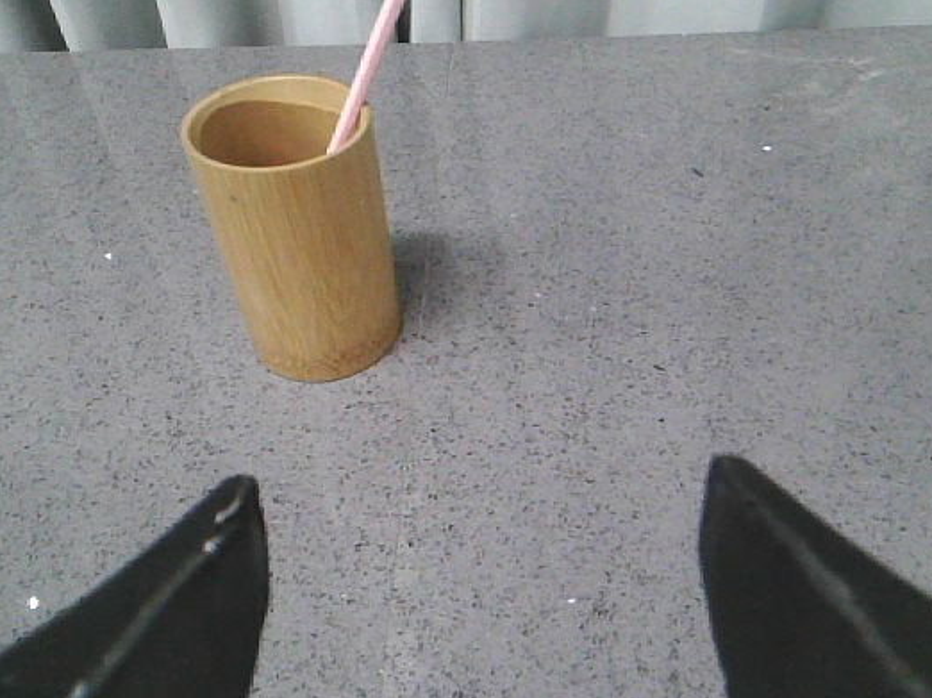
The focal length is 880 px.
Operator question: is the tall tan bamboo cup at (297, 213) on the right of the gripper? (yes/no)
no
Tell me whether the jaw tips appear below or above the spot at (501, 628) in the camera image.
above
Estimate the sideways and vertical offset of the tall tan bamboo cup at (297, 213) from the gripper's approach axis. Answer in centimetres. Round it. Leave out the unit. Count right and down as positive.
(-8, 3)
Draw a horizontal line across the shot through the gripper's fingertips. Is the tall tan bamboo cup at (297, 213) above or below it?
above
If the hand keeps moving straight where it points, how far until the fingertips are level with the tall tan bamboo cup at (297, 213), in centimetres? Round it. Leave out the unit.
26
